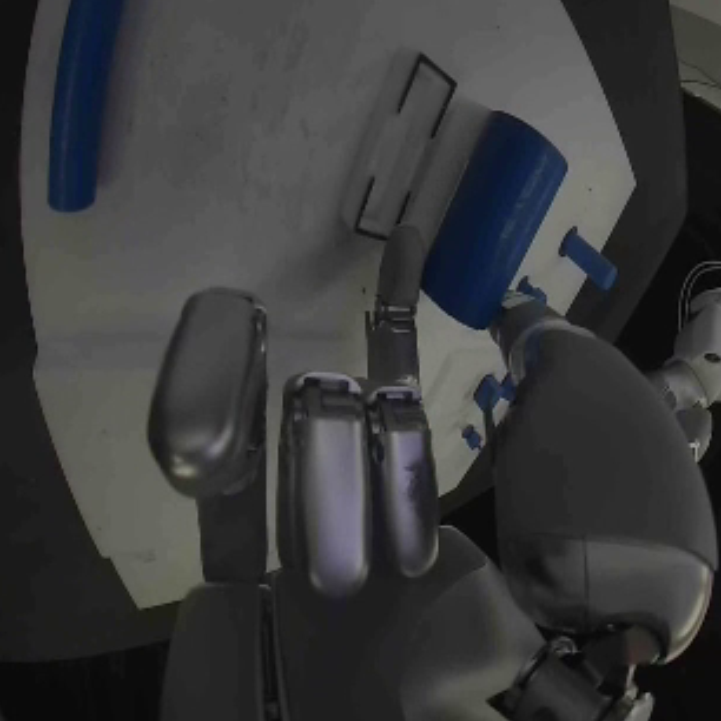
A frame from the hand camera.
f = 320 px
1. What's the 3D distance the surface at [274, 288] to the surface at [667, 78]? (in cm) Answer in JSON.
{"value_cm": 35.6}
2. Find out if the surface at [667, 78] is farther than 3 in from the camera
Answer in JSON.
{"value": true}
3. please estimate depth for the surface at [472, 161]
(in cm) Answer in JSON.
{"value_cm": 11.0}
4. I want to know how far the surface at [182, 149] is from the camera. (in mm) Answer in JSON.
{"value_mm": 84}
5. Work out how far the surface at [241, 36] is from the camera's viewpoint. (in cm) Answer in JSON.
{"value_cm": 7.3}
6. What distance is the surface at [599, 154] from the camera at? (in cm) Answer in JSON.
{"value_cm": 16.5}
